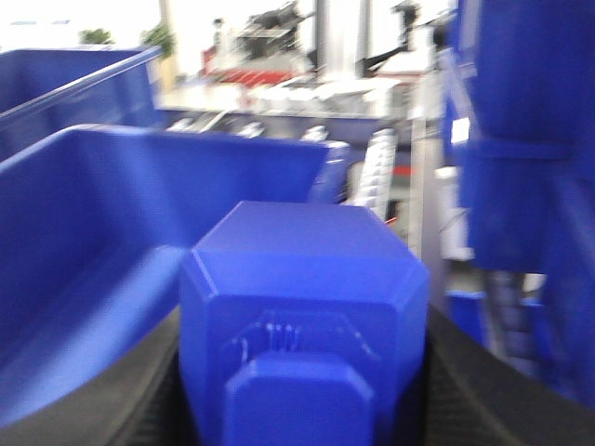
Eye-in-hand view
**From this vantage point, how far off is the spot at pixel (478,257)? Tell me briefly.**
Close to 56.5cm.

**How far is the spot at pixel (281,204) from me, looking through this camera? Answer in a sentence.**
I'd say 16.4cm.

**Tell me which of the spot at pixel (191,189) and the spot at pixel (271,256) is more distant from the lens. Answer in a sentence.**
I'd go with the spot at pixel (191,189).

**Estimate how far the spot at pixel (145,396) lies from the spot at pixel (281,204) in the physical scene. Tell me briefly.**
Best guess: 9.5cm.

